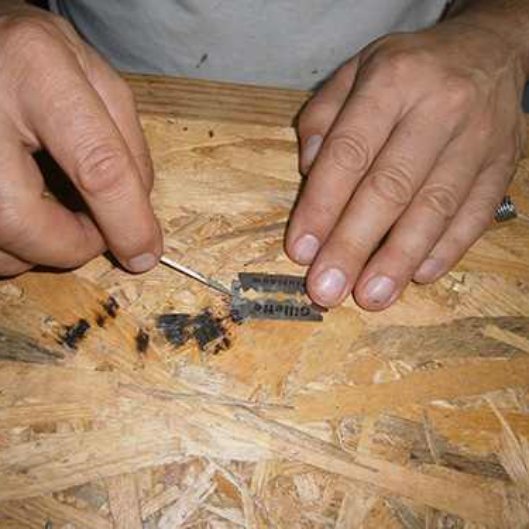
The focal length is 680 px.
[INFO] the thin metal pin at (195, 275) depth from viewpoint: 31.0cm
